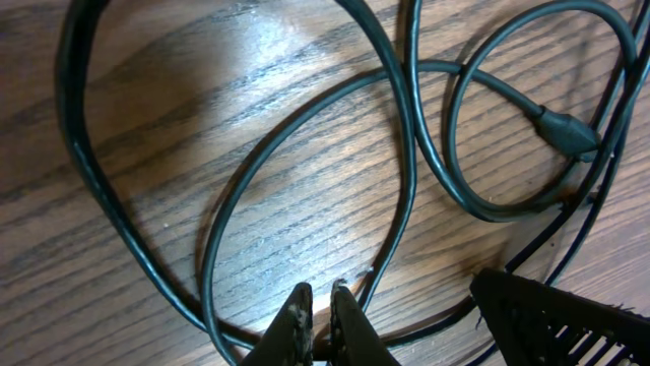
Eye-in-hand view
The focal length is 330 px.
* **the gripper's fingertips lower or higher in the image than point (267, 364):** higher
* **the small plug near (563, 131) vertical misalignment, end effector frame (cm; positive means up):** 2.8
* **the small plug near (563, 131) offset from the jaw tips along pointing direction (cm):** 7.4
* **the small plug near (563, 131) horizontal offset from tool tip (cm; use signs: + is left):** -10.9
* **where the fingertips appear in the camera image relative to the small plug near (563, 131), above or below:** below
